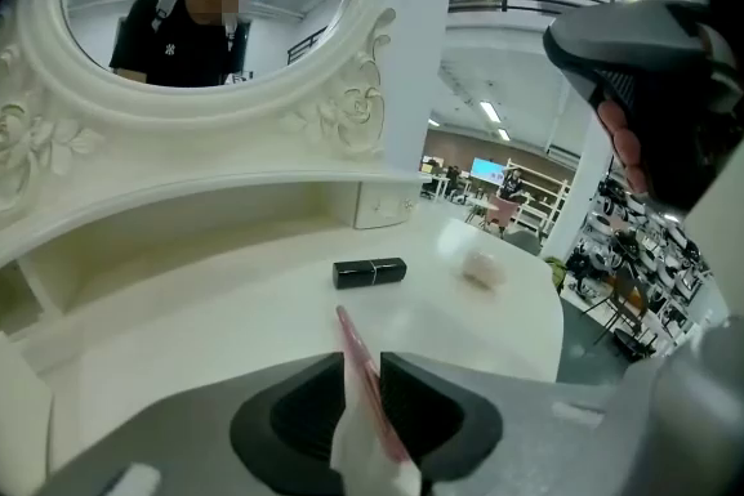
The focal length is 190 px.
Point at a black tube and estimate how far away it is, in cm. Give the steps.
Position in the image: (368, 273)
Edge pixels: (332, 276), (406, 269)
Size in the image = sqrt((406 - 332)^2 + (276 - 269)^2) = 74 px
True size: about 7.3 cm
Distance from the camera = focal length * true size / size in the image = 190 * 7.3 / 74 = 18.7 cm
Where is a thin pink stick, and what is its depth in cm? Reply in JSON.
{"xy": [352, 335], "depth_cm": 13.4}
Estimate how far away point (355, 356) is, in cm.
12.6
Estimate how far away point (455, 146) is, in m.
3.857
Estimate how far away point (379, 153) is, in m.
0.392
